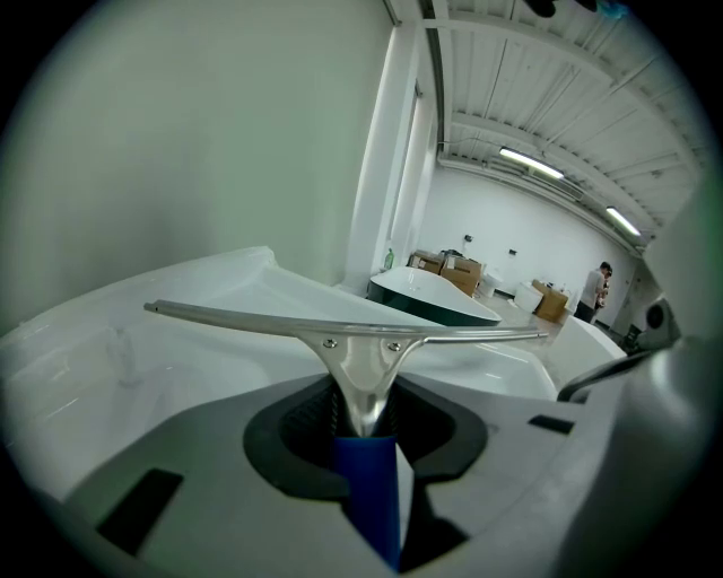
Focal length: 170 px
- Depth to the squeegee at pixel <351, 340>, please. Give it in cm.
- 10.2 centimetres
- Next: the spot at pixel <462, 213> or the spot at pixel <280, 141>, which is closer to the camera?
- the spot at pixel <280, 141>
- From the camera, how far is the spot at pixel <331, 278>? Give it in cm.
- 106.8 centimetres
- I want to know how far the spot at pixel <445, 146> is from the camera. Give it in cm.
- 260.9 centimetres
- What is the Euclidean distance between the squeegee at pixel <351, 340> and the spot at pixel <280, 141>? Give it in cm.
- 63.3 centimetres
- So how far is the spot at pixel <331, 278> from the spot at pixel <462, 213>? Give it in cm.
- 382.7 centimetres
